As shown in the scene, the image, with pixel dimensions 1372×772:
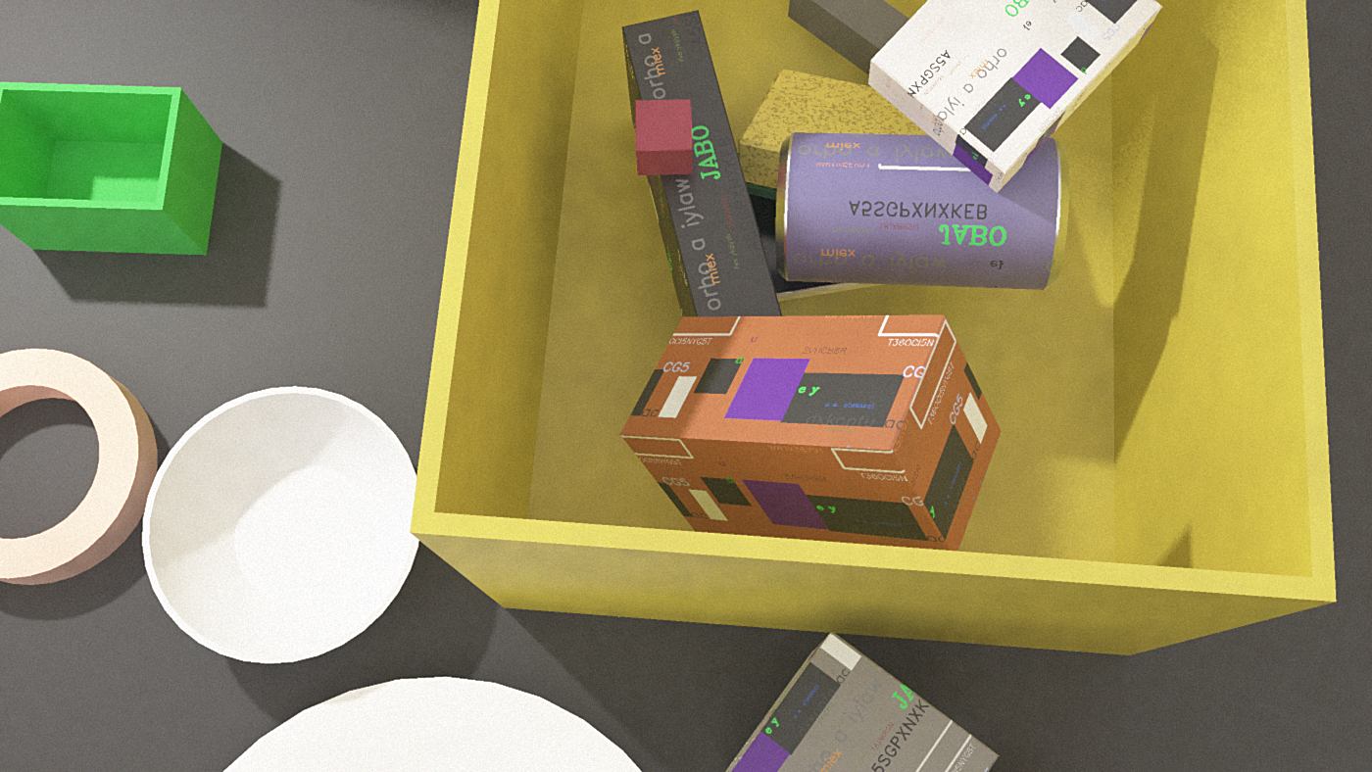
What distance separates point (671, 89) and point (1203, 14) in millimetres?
233

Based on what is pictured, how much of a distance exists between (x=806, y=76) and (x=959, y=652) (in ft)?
0.974

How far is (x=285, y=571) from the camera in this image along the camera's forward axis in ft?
2.167

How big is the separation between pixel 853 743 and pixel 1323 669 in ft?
0.878

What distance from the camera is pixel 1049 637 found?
1.970ft

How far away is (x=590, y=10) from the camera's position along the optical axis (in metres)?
0.742

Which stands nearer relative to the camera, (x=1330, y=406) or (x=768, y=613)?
(x=768, y=613)

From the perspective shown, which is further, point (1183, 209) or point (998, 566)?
point (1183, 209)

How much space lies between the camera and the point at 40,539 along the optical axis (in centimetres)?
64.6

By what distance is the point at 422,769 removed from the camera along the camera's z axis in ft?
2.070

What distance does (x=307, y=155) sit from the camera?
2.376 ft

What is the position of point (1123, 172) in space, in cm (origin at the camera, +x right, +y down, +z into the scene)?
(22.2, -10.8, 69.2)

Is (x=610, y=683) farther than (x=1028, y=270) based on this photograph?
Yes

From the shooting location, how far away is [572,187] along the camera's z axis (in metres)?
0.714

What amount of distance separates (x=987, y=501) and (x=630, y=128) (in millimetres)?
267

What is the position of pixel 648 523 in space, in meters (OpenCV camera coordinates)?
(-0.018, 0.067, 0.666)

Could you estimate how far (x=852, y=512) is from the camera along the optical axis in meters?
0.514

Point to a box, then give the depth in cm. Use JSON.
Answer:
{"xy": [715, 186], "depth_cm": 61.2}
